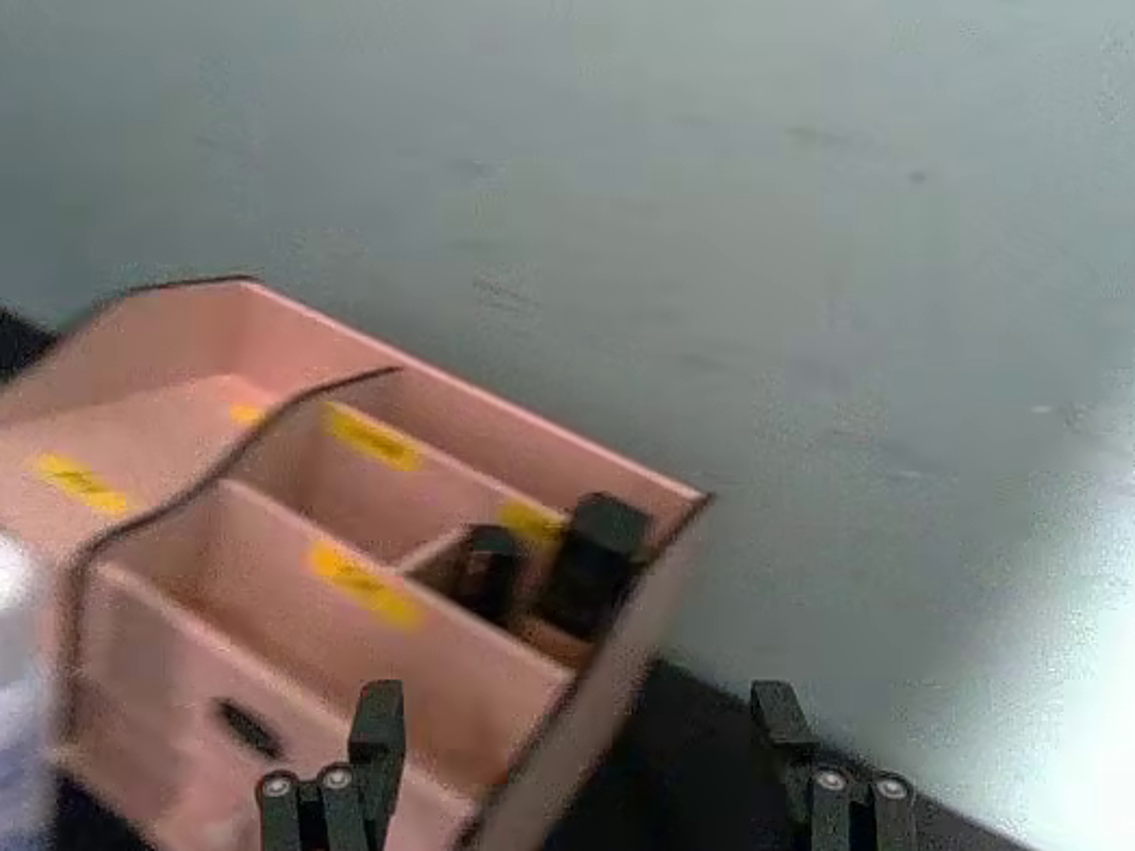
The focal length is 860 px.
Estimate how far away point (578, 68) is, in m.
0.429
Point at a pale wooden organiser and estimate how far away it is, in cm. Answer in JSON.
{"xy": [246, 485], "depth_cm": 33.8}
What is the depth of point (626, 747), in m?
0.415
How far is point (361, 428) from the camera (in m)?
0.375
